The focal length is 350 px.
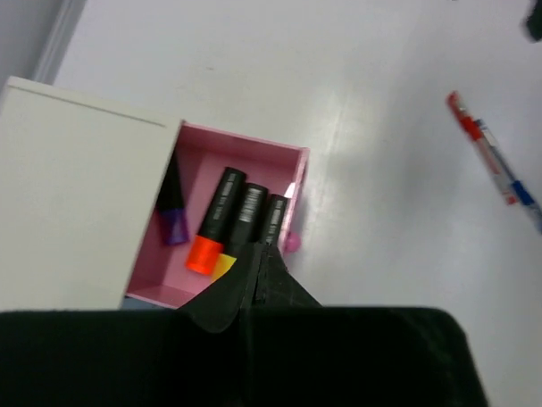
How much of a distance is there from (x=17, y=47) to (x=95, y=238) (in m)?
0.38

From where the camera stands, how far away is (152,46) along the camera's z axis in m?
0.49

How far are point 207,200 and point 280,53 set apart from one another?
23.5 centimetres

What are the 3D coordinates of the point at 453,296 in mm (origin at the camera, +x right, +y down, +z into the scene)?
(206, 105, 388)

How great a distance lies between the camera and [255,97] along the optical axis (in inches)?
17.90

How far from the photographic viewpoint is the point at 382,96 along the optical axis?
43.4 cm

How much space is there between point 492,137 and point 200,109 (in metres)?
0.36

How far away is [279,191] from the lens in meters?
0.34

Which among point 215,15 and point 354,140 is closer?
point 354,140

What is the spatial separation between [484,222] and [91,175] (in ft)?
1.35

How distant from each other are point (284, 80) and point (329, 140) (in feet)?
0.33

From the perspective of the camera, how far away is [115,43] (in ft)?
1.62

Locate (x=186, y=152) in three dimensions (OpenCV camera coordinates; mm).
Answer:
(-87, -52, 360)

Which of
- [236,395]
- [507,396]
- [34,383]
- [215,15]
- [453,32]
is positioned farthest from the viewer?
[215,15]

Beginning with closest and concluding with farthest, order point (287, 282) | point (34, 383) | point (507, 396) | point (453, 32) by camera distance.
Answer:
point (34, 383) → point (287, 282) → point (507, 396) → point (453, 32)

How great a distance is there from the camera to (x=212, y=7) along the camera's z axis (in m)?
0.48

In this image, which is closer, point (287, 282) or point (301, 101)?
point (287, 282)

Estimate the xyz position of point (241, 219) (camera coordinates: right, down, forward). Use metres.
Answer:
(-0.028, 0.015, 0.331)

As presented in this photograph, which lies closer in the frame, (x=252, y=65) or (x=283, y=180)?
(x=283, y=180)

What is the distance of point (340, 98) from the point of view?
0.44 metres

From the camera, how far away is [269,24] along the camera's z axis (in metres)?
0.47

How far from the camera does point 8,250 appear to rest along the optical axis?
290mm

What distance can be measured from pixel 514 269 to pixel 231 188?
1.074 feet
